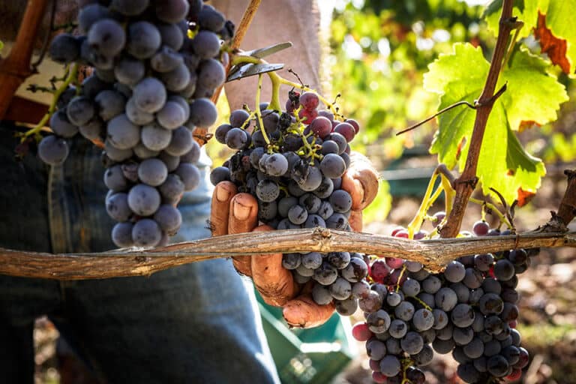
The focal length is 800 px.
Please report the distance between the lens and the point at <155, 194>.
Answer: Approx. 54.5 centimeters
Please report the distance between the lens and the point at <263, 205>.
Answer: Approx. 68.6 centimeters
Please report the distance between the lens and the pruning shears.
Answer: Approx. 63.4 centimeters
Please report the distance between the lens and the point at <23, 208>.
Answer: Approx. 91.6 centimeters
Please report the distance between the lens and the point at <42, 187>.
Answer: Approx. 93.2 centimeters
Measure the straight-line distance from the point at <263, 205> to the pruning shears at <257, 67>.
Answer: Approx. 12.1 centimeters
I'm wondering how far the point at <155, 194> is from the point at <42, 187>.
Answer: Approx. 43.3 centimeters
